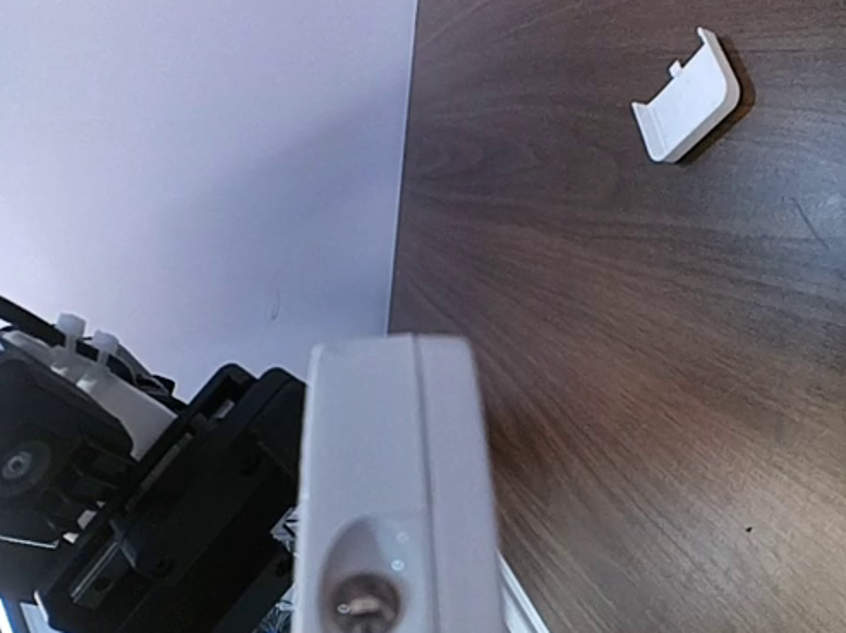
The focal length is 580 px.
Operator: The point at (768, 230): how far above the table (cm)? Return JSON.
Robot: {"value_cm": 0}
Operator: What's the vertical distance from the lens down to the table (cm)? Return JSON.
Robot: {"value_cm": 18}
